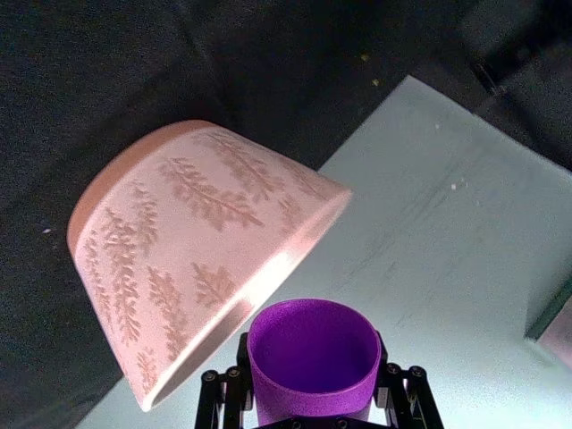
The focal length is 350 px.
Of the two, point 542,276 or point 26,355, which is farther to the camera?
point 542,276

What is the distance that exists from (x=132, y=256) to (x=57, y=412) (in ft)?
1.119

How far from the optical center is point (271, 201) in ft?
0.411

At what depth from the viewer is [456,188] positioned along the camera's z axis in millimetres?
764

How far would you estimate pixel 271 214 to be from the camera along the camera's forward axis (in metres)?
0.122

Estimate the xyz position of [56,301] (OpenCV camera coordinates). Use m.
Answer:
(-0.125, 0.047, 0.190)

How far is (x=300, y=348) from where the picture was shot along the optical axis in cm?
16.6

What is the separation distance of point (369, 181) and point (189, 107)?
2.166 feet

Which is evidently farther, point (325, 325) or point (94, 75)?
point (325, 325)

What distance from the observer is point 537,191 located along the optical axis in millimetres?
756

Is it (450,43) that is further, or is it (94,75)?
(450,43)

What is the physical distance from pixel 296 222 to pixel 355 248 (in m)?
0.650

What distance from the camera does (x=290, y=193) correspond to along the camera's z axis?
130mm

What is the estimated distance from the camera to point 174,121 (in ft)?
0.513

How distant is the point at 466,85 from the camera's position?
0.697 metres

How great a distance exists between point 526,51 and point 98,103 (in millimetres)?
205

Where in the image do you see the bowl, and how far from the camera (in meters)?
(178,237), 0.119 meters

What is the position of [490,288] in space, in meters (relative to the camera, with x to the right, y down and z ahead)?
(0.423, 0.152, 0.723)
